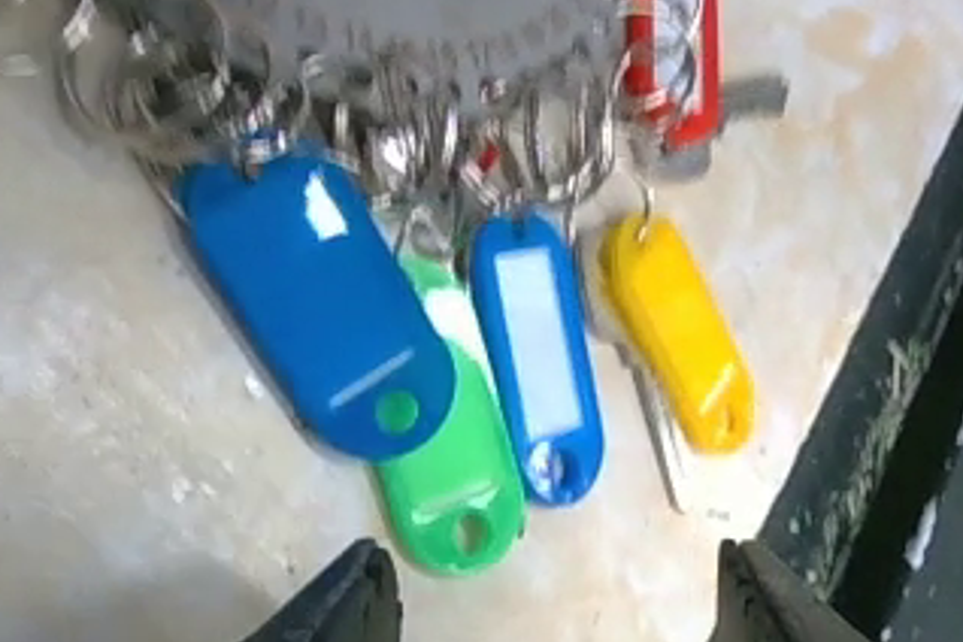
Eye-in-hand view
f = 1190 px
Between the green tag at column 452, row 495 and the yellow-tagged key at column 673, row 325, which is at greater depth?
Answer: the yellow-tagged key
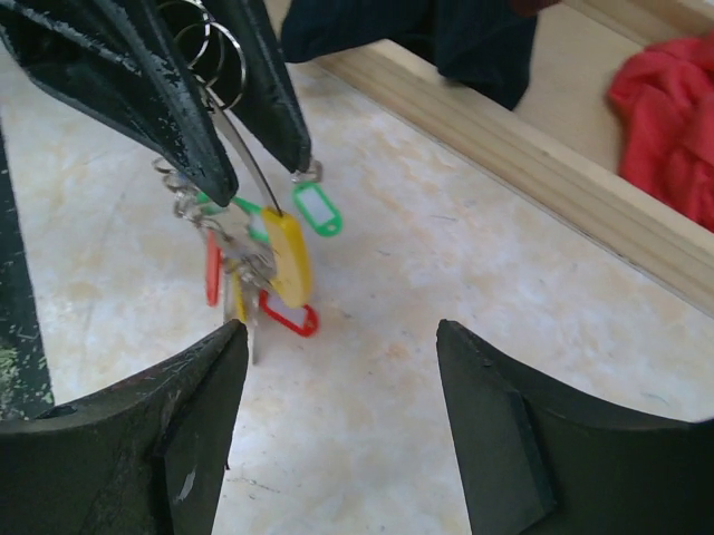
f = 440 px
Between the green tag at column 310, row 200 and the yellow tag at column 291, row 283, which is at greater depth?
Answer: the green tag
